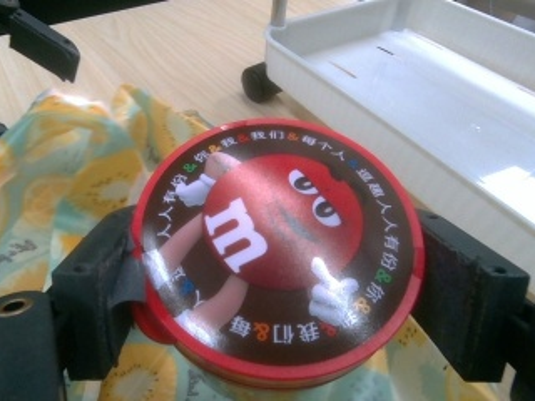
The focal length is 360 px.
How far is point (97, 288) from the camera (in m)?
0.066
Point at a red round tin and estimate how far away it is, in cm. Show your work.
Pixel: (276, 229)
Edge pixels: (137, 253), (422, 253)
Size in pixels = 422 - 137 = 285 px
Actual size ~ 6.2 cm
Distance from the camera = focal length * actual size / size in pixels = 360 * 6.2 / 285 = 7.8 cm
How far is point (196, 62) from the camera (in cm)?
41.5
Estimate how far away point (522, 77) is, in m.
0.321
